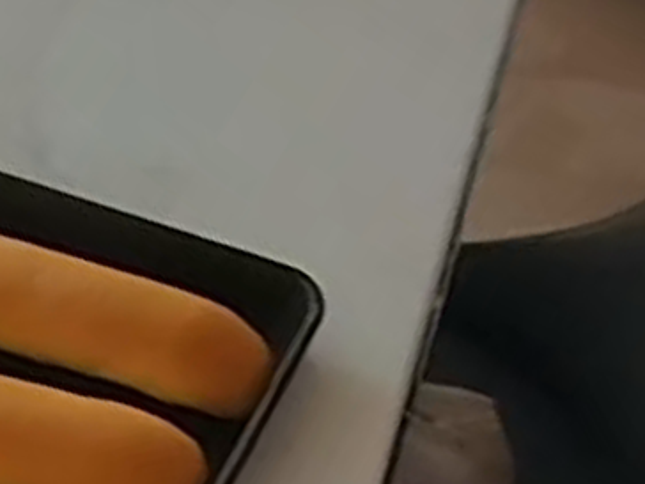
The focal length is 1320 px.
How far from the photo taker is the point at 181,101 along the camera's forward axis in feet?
4.32

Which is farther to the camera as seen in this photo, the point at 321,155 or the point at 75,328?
the point at 321,155

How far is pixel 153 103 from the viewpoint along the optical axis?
1.32m

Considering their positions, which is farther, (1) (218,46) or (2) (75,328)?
(1) (218,46)

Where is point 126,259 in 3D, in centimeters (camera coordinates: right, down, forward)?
(-8.6, 0.8, 57.2)

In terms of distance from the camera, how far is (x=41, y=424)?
0.50 m

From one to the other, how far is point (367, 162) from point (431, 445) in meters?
0.49

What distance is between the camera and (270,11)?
122.6 cm

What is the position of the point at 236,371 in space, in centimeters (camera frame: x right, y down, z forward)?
(-3.5, 5.3, 53.8)

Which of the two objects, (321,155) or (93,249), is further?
(321,155)

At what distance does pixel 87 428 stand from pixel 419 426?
41.0 centimetres

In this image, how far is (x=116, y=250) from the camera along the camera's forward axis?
577 millimetres

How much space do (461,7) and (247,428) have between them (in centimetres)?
70.1

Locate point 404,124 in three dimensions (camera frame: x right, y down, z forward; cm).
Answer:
(7.8, -11.2, 127.3)

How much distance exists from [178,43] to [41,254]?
74.8cm

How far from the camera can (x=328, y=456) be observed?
53.5 centimetres

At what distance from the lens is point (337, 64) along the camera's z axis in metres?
1.23

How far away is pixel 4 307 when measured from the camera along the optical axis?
53.4 centimetres

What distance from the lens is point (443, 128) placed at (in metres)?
1.27

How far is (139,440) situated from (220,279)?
0.296 ft

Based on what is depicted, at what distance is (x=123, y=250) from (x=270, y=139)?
73.6cm
